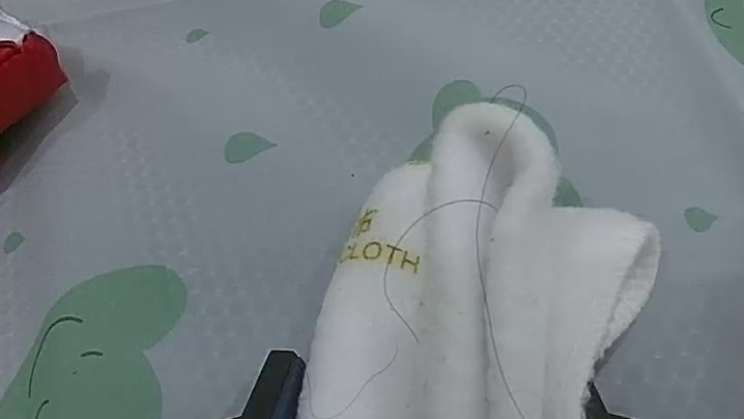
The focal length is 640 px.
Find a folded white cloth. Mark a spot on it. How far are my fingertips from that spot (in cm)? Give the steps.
Where the fingertips would meet: at (429, 375), depth ≈ 12.9 cm
Folded white cloth: at (475, 352), depth ≈ 9.7 cm
Forward = object depth − fingertip depth = 9.7 − 12.9 = -3.2 cm
Right of the fingertips ≈ 0.7 cm
Down from the fingertips ≈ -1.3 cm
Total distance = √(forward² + right² + down²) = √((-3.2)² + 0.7² + (-1.3)²) = 3.5 cm
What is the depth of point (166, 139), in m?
0.158
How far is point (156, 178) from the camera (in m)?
0.149
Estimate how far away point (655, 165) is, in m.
0.142
